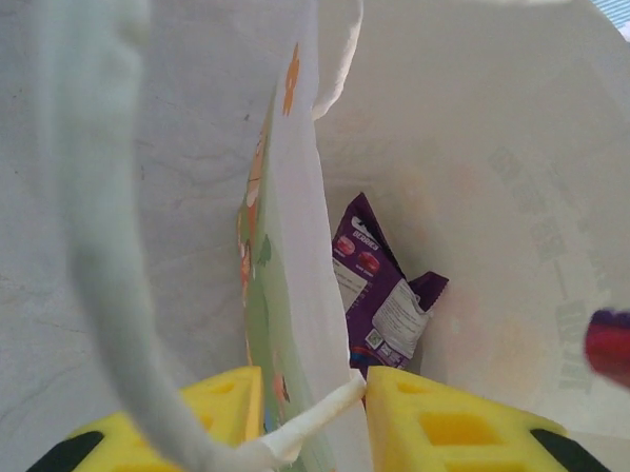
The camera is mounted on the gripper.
Does the right half of the photo contain less or more of the bag at column 490, row 124 than the left half?
=> More
I want to add a text label beside the purple packet at column 387, row 309 on its side facing the gripper. Should it go to the left or right of the purple packet at column 387, row 309?
=> Left
Going to the purple packet at column 387, row 309 and then back again, does the gripper move rightward first, in the camera's view?
=> Yes
